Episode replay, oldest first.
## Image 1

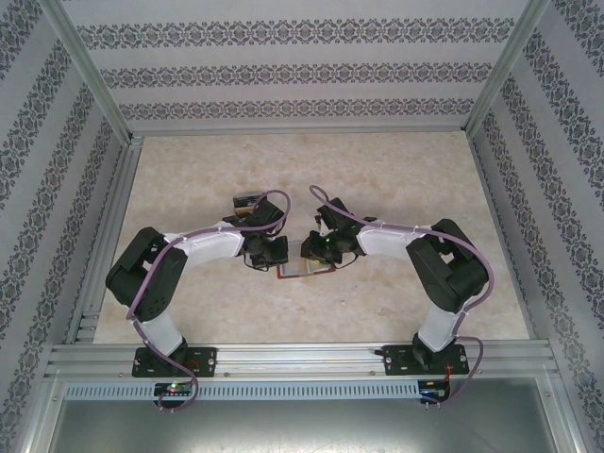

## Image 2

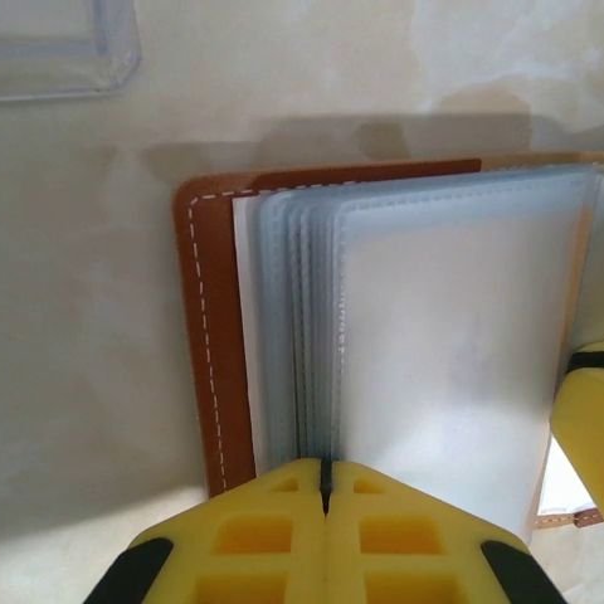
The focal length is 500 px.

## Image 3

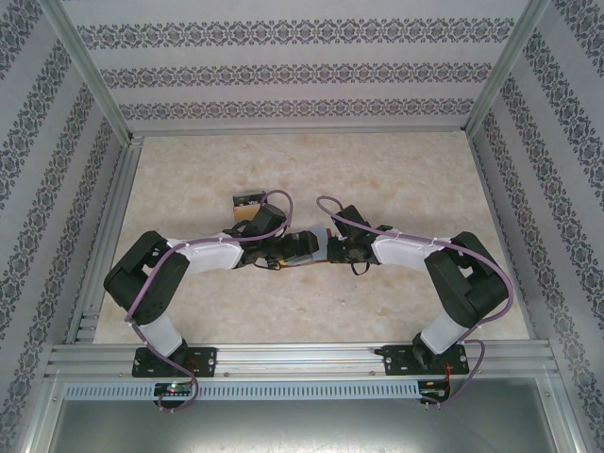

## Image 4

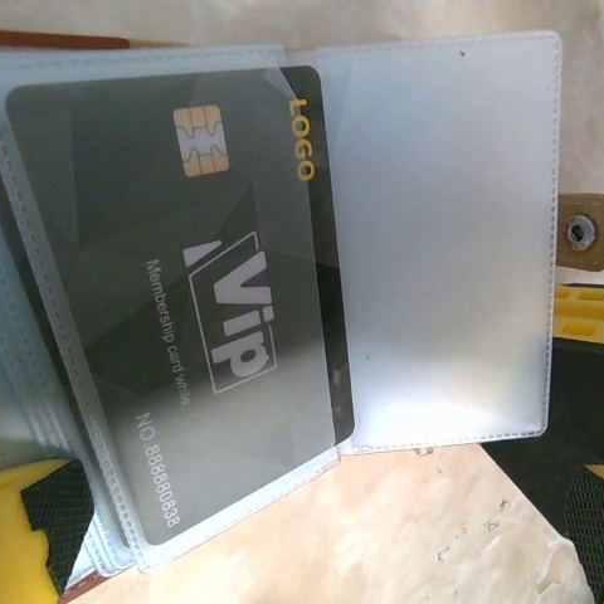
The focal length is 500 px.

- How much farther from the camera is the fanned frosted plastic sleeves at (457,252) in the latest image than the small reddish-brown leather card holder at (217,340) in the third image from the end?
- 2.7 cm
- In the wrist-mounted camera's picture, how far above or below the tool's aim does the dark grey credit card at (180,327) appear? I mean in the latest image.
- up: 3.0 cm
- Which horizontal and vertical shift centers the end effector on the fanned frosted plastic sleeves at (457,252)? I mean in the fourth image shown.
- right: 3.0 cm, up: 3.3 cm
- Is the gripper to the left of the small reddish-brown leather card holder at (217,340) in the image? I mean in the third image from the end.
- no
